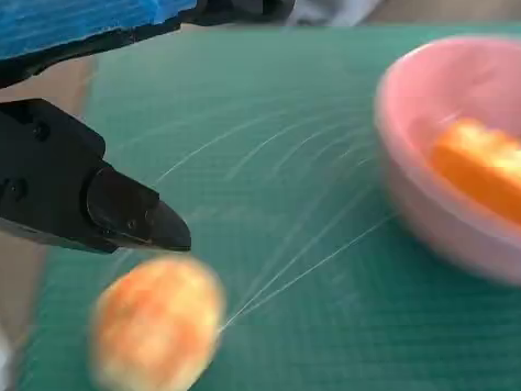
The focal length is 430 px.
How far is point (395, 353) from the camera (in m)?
0.27
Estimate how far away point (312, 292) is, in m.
0.29
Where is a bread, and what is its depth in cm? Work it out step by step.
Position in the image: (156, 319)
Edges: (90, 325), (220, 325)
Size in pixels = 220 − 90 = 130 px
Actual size ≈ 7.4 cm
Depth = focal length × actual size ÷ size in pixels = 430 × 7.4 ÷ 130 = 24.5 cm
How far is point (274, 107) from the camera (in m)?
0.42
